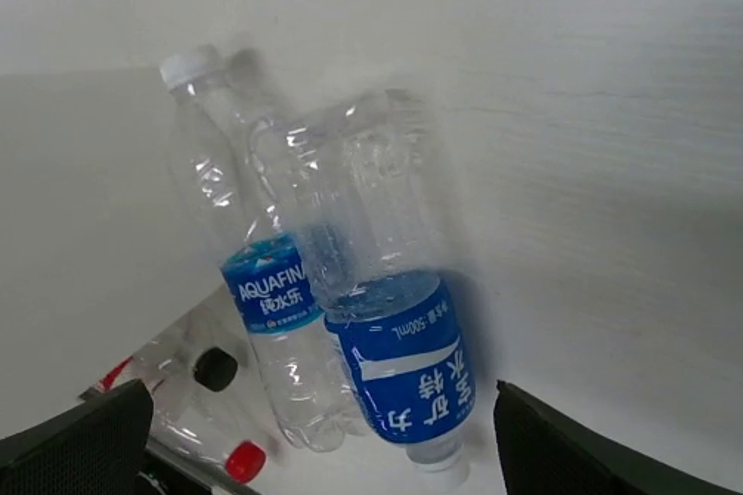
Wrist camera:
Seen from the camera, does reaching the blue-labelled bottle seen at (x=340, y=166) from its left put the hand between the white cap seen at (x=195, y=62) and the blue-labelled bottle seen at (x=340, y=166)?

Yes.

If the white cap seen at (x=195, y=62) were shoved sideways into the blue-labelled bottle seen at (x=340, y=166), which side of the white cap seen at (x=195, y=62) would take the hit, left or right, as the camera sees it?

Right.

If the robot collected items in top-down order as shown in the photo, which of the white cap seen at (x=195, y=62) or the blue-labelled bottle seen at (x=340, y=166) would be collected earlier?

The white cap.

